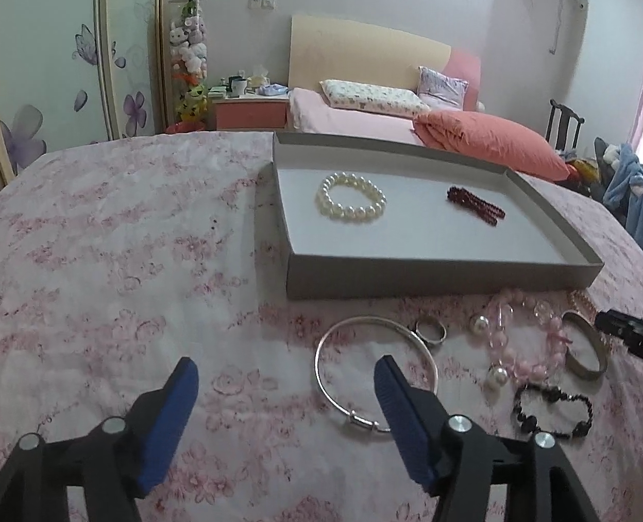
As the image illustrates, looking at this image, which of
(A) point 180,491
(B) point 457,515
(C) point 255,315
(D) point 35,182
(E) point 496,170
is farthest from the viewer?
(E) point 496,170

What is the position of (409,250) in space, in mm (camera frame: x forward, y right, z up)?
(243, 70, 9)

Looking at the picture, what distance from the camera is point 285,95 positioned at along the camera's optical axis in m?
1.795

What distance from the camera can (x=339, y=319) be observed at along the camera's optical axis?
18.2 centimetres

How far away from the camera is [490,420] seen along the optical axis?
14.1 cm

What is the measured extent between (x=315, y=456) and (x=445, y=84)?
246.8 centimetres

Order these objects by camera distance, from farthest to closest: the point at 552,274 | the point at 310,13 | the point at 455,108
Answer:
1. the point at 455,108
2. the point at 310,13
3. the point at 552,274

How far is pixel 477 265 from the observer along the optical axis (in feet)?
0.624

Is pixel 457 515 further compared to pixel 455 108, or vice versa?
pixel 455 108

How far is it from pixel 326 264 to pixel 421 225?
138 millimetres

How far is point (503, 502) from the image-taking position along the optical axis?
0.342 ft

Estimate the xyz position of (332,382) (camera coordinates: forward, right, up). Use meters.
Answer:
(0.150, 0.006, -0.060)

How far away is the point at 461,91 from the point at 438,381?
2499 mm

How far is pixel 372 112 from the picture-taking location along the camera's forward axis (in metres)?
1.723

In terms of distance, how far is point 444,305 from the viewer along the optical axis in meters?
0.203

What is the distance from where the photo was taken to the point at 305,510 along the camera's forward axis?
3.94 inches

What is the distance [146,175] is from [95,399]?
0.815 feet

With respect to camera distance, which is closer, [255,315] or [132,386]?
[132,386]

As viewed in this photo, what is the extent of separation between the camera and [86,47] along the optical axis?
31.32 inches

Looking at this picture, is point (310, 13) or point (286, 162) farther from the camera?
point (310, 13)

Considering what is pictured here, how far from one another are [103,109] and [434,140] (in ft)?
5.122

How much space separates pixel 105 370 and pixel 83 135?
130.9 centimetres

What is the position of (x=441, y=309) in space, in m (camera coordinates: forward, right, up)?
(0.200, 0.081, -0.031)
